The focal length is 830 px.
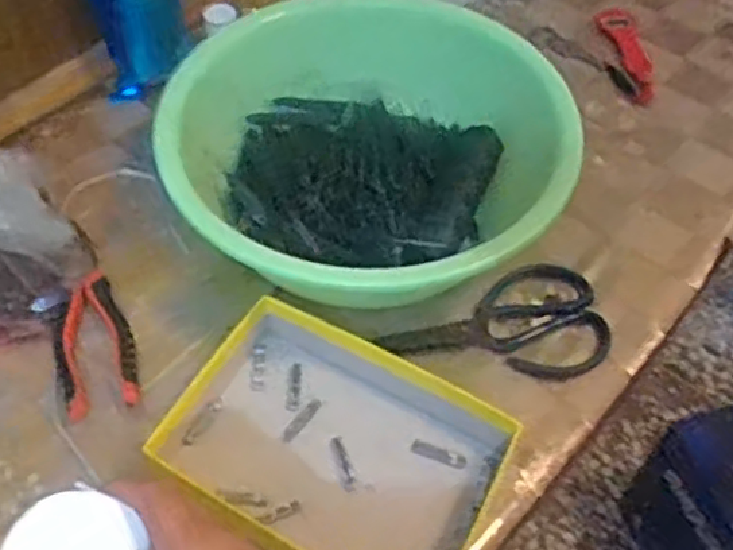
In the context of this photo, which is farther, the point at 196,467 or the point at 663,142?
the point at 663,142

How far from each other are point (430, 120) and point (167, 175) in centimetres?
28.1

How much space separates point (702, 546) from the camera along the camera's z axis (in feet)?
3.798

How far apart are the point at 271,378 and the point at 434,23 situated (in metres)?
0.343

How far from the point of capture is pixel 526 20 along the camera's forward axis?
0.907 m

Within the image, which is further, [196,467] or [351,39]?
[351,39]

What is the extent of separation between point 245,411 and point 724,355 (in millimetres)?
1141

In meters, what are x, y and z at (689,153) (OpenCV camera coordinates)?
(0.299, -0.114, 0.784)

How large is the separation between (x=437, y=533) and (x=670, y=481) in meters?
0.686

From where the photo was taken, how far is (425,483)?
597 mm

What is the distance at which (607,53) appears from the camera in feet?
2.860

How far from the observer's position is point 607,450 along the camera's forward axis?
1.391 meters

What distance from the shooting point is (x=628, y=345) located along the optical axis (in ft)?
2.220

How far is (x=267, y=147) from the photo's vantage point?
749mm

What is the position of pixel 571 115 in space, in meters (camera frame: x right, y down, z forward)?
(0.162, -0.127, 0.663)

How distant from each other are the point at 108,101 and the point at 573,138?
1.534ft

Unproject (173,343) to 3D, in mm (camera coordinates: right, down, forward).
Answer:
(-153, 53, 649)

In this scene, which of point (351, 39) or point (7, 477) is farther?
point (351, 39)

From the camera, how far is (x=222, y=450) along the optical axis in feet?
1.993

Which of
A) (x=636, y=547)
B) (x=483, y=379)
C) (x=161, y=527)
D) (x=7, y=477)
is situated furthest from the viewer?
(x=636, y=547)

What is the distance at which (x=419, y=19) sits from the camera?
0.735 m

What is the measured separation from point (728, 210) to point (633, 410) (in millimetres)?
721

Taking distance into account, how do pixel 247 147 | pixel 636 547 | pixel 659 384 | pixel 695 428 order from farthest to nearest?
pixel 659 384 → pixel 636 547 → pixel 695 428 → pixel 247 147
